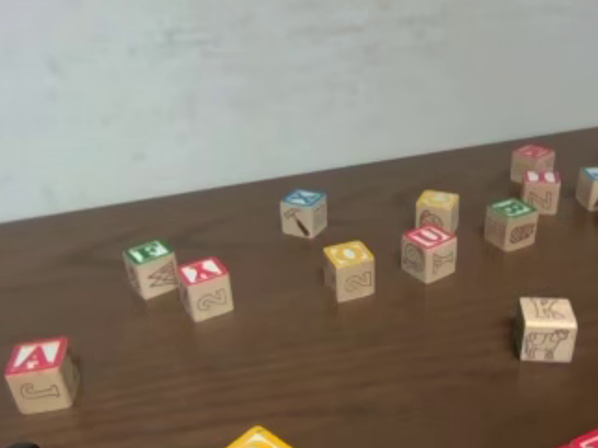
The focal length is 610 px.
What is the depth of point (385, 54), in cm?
60.8
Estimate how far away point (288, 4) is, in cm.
55.7
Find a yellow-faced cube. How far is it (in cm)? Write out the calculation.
Pixel: (350, 266)
Edge pixels: (345, 244), (355, 297)
Apparent span = √((355 - 345)² + (297 - 244)²) = 54 px
True span ≈ 3.8 cm
Distance from the camera = focal length · true span / apparent span = 610 · 3.8 / 54 = 42.9 cm
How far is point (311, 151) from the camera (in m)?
0.634
